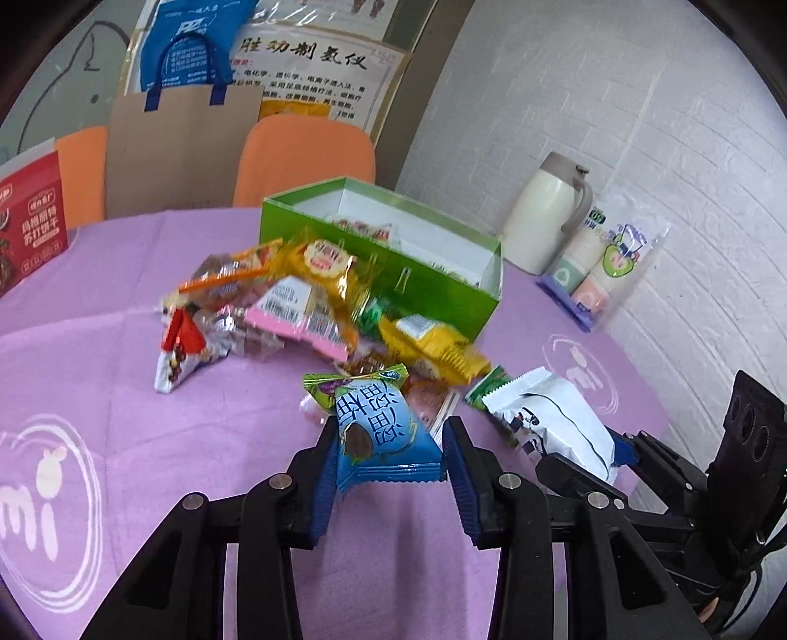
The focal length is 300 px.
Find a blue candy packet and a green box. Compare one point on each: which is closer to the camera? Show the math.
Blue candy packet: pixel (383, 441), depth ≈ 11.1 cm
Green box: pixel (438, 247), depth ≈ 47.0 cm
Depths: 11.1 < 47.0
Answer: blue candy packet
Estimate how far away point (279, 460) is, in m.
0.18
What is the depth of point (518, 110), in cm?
57.7
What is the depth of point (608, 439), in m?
0.14
